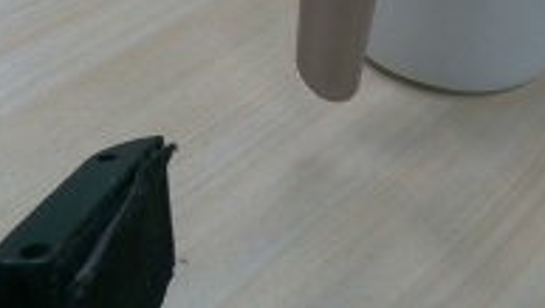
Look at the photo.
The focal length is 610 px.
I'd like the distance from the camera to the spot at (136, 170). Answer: ~0.088 m.
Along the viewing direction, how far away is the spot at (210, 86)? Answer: ~0.177 m.
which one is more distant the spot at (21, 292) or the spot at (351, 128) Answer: The spot at (351, 128).
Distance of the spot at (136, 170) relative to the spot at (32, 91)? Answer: ~0.102 m.
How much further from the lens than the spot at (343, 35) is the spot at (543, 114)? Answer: ~0.039 m.
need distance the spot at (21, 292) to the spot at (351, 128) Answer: ~0.113 m.
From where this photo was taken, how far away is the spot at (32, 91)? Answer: ~0.177 m.
